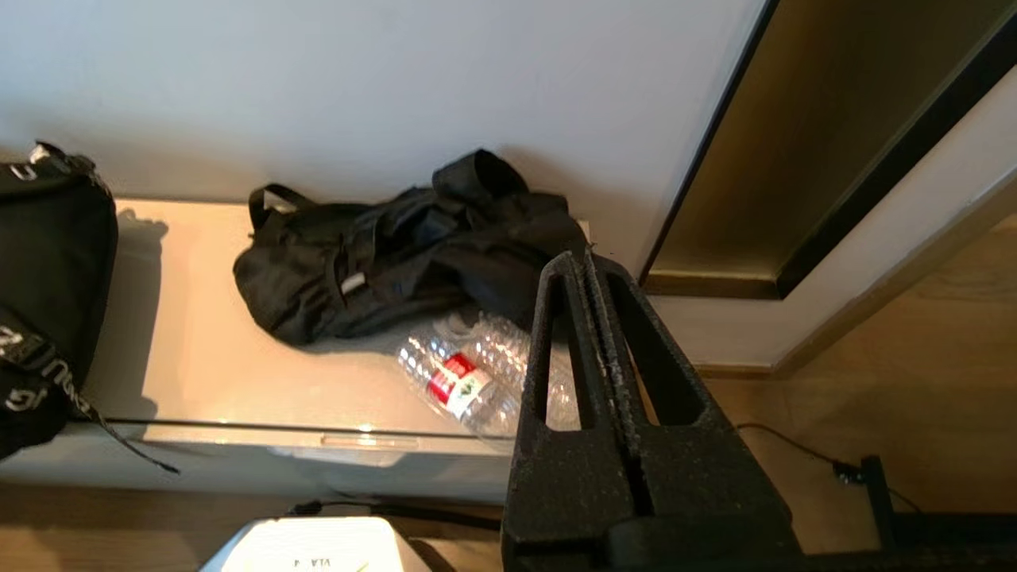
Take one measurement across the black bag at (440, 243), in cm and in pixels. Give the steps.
True size ≈ 44.6 cm
Opposite edges: (238, 257), (582, 234)
Apparent size = √((582 - 238)² + (257 - 234)²) = 345 px
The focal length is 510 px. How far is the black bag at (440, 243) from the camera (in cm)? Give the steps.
Depth = focal length × true size / apparent size = 510 × 44.6 / 345 = 65.9 cm
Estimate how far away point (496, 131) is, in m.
0.661
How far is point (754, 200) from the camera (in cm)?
78.8
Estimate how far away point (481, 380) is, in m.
0.596
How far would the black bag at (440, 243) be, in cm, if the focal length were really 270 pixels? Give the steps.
Depth = focal length × true size / apparent size = 270 × 44.6 / 345 = 34.9 cm
